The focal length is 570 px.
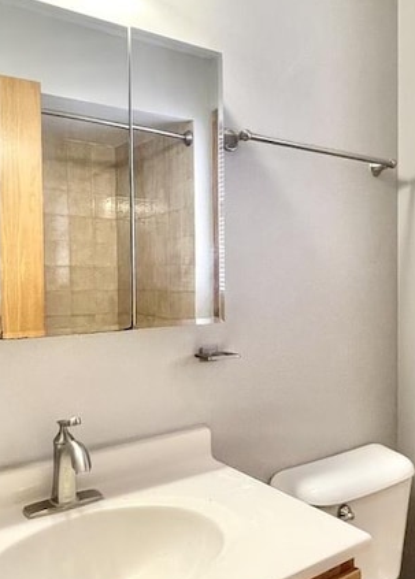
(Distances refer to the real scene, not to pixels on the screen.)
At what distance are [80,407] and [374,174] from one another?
1.15 metres

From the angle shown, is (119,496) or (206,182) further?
(206,182)

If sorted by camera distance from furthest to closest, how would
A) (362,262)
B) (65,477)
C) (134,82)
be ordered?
(362,262) > (134,82) > (65,477)

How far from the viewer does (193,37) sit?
144 cm

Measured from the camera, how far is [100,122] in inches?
49.9

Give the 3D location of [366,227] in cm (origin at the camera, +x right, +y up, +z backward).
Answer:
(50, 18, -176)

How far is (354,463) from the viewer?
1539mm

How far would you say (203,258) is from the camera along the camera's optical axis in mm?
1383

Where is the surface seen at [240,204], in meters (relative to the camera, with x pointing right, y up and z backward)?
(0.09, 0.21, -1.48)

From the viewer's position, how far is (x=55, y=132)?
1.22 meters

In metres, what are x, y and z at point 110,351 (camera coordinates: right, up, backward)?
(-0.21, -0.14, -1.27)

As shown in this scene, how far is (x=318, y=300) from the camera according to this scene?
1.63 metres

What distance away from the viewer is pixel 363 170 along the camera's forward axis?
176 cm

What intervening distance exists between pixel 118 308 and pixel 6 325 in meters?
0.23

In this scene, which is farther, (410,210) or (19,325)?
(410,210)

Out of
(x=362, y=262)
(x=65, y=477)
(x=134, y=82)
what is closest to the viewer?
(x=65, y=477)

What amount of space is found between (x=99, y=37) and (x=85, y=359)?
2.20 ft

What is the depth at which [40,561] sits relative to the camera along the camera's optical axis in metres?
1.02

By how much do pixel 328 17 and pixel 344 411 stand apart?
45.1 inches

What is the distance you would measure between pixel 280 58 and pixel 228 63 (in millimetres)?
178

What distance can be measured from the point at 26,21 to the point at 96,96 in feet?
0.58

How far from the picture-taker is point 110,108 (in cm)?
128
